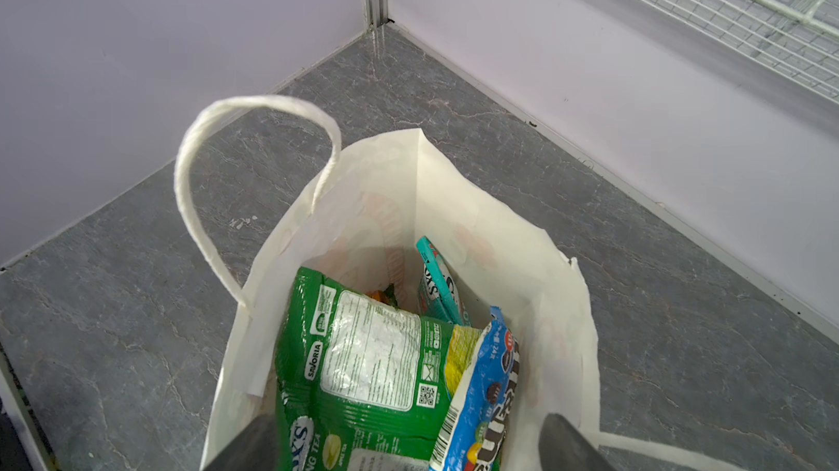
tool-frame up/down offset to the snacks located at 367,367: 7.3 centimetres down.
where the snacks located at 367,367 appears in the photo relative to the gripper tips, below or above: Above.
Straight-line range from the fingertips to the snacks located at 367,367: 12.0 centimetres.
